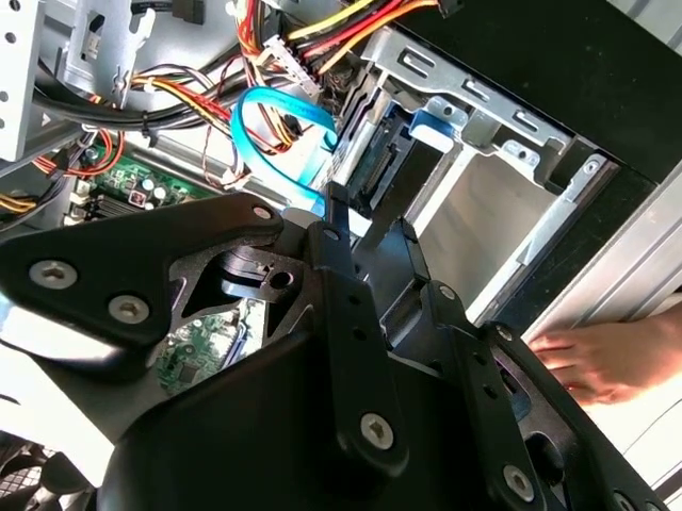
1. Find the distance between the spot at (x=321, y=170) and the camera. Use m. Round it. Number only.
0.23
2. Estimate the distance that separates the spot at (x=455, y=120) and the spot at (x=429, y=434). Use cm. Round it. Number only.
12
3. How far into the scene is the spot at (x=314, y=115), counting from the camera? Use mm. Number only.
200
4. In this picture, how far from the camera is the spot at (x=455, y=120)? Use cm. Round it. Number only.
16
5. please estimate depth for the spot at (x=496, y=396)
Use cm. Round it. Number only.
8
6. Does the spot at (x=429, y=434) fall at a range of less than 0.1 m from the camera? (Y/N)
Y.
